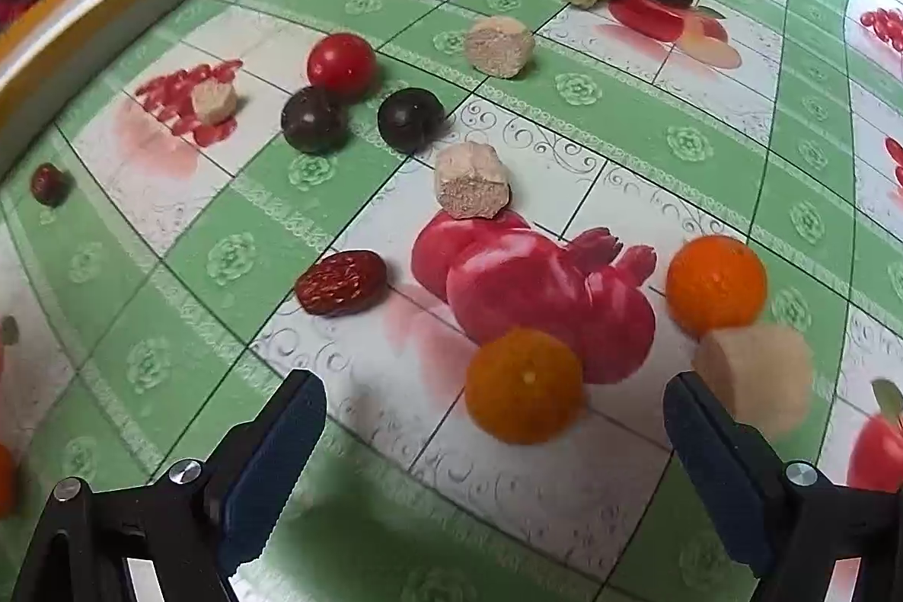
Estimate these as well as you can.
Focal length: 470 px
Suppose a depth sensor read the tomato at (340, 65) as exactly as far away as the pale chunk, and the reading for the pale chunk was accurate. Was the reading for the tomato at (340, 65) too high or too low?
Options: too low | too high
too low
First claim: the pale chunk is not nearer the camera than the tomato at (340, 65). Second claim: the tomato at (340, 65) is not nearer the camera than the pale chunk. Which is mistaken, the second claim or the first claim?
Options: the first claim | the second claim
the first claim
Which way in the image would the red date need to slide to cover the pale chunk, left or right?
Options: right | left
right
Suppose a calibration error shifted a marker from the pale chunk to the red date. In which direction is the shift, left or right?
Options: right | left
left
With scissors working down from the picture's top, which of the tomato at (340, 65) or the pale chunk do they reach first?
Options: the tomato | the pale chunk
the tomato
